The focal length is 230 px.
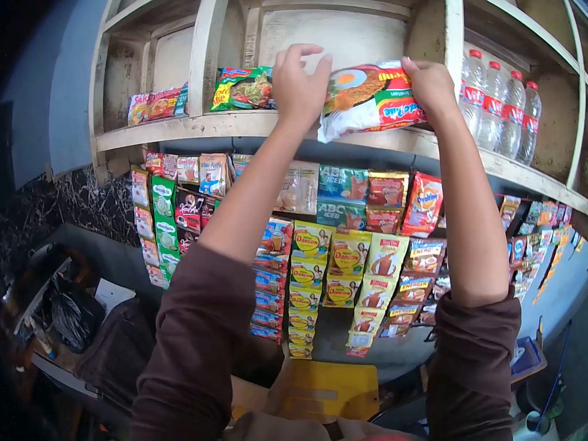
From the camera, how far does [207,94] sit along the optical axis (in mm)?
320

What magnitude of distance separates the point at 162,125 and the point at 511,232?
36.21 inches

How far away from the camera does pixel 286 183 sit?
48.8 centimetres

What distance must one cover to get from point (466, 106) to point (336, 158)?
14.98 inches

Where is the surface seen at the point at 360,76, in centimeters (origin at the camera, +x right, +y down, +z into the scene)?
(7.8, -18.3, 23.4)

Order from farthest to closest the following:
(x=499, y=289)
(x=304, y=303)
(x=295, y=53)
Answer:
1. (x=304, y=303)
2. (x=295, y=53)
3. (x=499, y=289)

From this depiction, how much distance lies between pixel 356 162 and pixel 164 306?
58.3cm

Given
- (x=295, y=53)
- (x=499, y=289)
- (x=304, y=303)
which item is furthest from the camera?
(x=304, y=303)

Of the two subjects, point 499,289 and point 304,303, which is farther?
point 304,303

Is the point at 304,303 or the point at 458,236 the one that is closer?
the point at 458,236

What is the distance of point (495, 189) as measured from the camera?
50.6 centimetres

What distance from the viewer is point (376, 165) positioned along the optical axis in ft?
1.98

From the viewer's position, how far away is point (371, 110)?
0.751 feet

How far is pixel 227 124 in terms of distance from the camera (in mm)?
329

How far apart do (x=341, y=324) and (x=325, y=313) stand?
10.1 centimetres

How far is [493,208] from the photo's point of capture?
0.528ft

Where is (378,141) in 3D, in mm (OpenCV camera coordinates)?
(121, -118, 301)

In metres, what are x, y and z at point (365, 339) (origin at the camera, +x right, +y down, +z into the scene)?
(0.242, 0.422, 0.687)

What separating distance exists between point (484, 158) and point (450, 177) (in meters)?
0.18

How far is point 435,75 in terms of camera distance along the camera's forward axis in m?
0.17

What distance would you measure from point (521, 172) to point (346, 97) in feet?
1.20

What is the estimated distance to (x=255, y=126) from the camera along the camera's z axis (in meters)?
0.32
